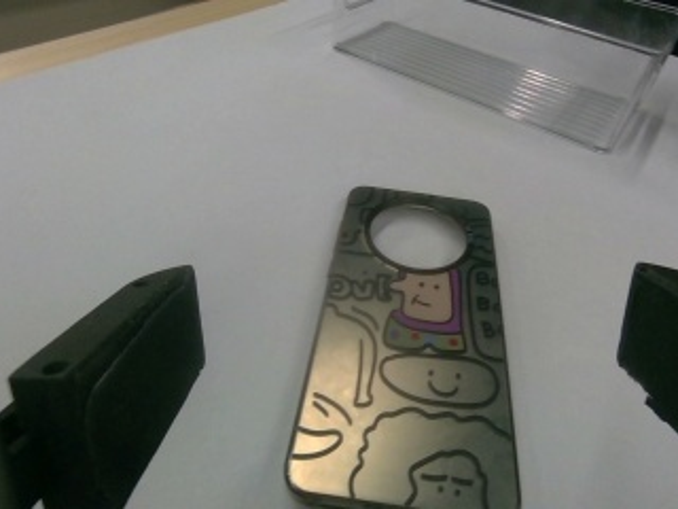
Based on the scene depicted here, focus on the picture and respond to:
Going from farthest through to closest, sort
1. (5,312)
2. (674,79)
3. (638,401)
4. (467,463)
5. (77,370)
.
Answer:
(674,79) > (5,312) > (638,401) > (467,463) > (77,370)

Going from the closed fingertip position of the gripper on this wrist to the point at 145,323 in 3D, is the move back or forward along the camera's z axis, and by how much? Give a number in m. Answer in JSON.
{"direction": "back", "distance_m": 0.043}

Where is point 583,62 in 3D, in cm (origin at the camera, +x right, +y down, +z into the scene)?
(17.4, -13.6, 31.6)

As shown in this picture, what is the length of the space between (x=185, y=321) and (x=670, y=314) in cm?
8.1

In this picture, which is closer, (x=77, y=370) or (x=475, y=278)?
(x=77, y=370)

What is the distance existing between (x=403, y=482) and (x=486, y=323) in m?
0.076

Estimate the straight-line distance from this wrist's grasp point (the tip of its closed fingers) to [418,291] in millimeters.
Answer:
96

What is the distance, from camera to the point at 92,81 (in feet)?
1.147

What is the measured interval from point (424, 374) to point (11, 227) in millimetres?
219

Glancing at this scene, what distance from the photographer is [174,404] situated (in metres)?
0.075

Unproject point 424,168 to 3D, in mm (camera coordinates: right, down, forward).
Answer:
(56, -55, 294)

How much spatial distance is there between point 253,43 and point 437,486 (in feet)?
1.263

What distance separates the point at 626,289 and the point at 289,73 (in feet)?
0.954

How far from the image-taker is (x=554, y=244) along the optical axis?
0.815 ft

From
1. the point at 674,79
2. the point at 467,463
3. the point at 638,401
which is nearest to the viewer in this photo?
the point at 467,463

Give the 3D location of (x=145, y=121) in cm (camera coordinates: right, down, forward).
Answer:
(-13.0, -8.9, 31.6)

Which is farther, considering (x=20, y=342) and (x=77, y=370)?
(x=20, y=342)

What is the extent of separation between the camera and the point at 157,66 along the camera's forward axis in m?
0.372

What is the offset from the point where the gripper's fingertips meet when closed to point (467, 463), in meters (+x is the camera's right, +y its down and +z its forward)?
(0.028, 0.064, 0.043)

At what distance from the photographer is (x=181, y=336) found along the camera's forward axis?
0.253 feet

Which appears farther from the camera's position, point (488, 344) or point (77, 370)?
point (488, 344)

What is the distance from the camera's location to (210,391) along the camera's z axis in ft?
0.608

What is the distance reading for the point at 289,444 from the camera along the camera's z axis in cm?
16.1

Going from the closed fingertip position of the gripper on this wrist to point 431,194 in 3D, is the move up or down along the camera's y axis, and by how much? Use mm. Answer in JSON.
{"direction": "up", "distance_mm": 42}

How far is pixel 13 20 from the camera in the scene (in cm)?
127.6

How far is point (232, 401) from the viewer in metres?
0.182

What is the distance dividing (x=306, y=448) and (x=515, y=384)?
9.2 cm
